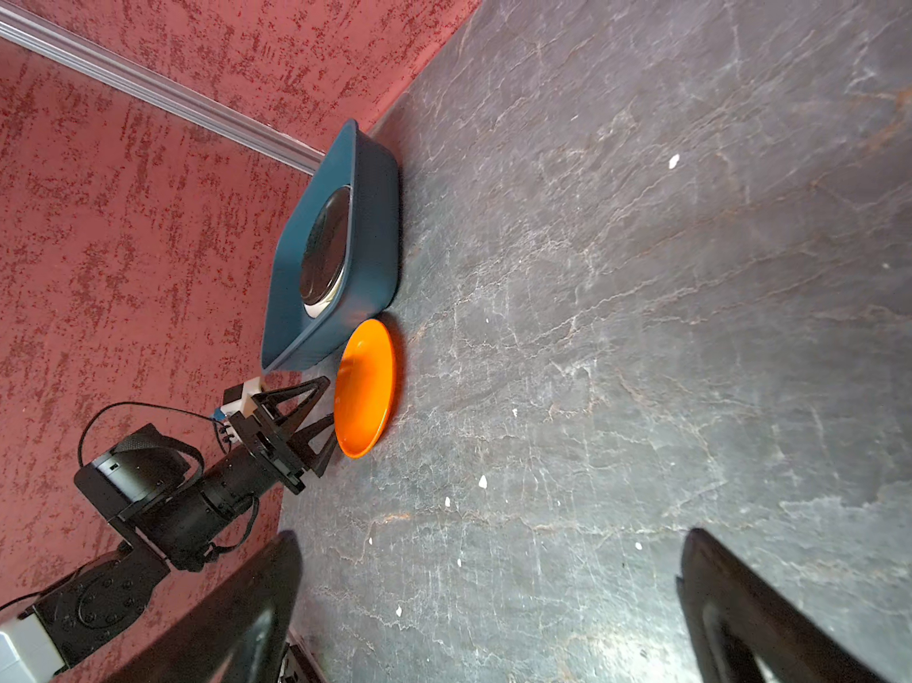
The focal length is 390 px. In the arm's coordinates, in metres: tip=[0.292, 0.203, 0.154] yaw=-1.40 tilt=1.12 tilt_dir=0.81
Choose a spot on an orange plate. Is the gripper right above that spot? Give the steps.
Orange plate: pixel (366, 371)
Where the gripper would land: (714, 519)
Gap right in the image ≈ -0.361 m
Gap up in the image ≈ 0.135 m
Image right, in the arm's axes = (cos(yaw), sin(yaw)) = (cos(-1.40), sin(-1.40)) = (0.170, -0.985)
Image up, in the arm's axes = (-sin(yaw), cos(yaw)) = (0.985, 0.170)
Move = gap right * image right + gap up * image up = -0.361 * (0.170, -0.985) + 0.135 * (0.985, 0.170) = (0.072, 0.379) m
Goal = tip + move = (0.292, 0.203) + (0.072, 0.379) = (0.364, 0.582) m
Distance to move = sqrt(0.072^2 + 0.379^2) = 0.386 m
Lined up (within 0.02 m)? 0.386 >= 0.02, so no
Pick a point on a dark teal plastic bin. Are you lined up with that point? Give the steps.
Dark teal plastic bin: pixel (359, 166)
Where the gripper would land: (714, 519)
Gap right in the image ≈ -0.285 m
Gap up in the image ≈ 0.337 m
Image right, in the arm's axes = (cos(yaw), sin(yaw)) = (cos(-1.40), sin(-1.40)) = (0.170, -0.985)
Image up, in the arm's axes = (-sin(yaw), cos(yaw)) = (0.985, 0.170)
Move = gap right * image right + gap up * image up = -0.285 * (0.170, -0.985) + 0.337 * (0.985, 0.170) = (0.283, 0.338) m
Goal = tip + move = (0.292, 0.203) + (0.283, 0.338) = (0.575, 0.541) m
Distance to move = sqrt(0.283^2 + 0.338^2) = 0.441 m
Lined up (within 0.02 m)? 0.441 >= 0.02, so no
